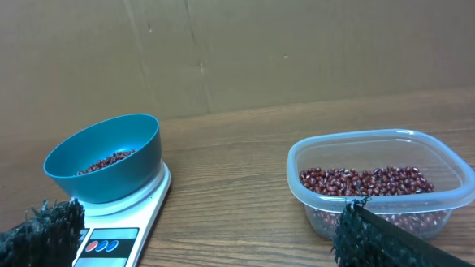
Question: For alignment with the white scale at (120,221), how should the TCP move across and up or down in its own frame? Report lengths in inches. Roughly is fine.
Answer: Left 5 inches, down 7 inches

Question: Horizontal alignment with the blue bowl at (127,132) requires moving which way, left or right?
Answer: Left

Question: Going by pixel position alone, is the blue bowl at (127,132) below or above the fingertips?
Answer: Above

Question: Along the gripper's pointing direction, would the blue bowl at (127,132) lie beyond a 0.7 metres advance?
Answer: No

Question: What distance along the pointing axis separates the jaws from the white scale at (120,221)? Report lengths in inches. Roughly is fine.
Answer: 7 inches

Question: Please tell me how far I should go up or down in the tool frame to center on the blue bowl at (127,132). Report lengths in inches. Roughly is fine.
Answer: Down 5 inches

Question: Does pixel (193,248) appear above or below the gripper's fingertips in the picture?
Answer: Below

